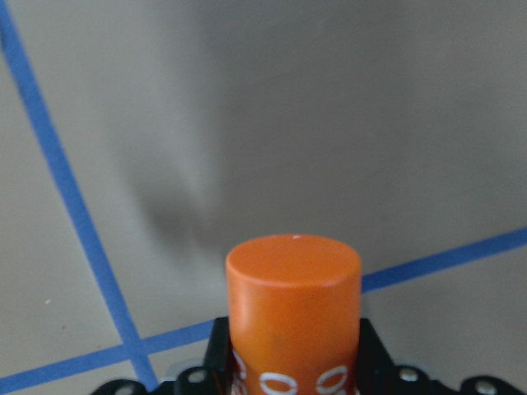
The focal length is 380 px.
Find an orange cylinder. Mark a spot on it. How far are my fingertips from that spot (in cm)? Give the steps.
Where the fingertips would meet: pixel (295, 335), depth ~ 16.0 cm
Orange cylinder: pixel (293, 284), depth ~ 11.7 cm
Ahead = object depth - fingertip depth = 11.7 - 16.0 = -4.3 cm
Right of the fingertips ~ -0.4 cm
Down from the fingertips ~ -3.2 cm
Distance = sqrt(ahead**2 + right**2 + down**2) = sqrt((-4.3)**2 + (-0.4)**2 + (-3.2)**2) = 5.4 cm
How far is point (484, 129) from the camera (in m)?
0.18
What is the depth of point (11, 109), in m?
0.18
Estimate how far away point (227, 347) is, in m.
0.13
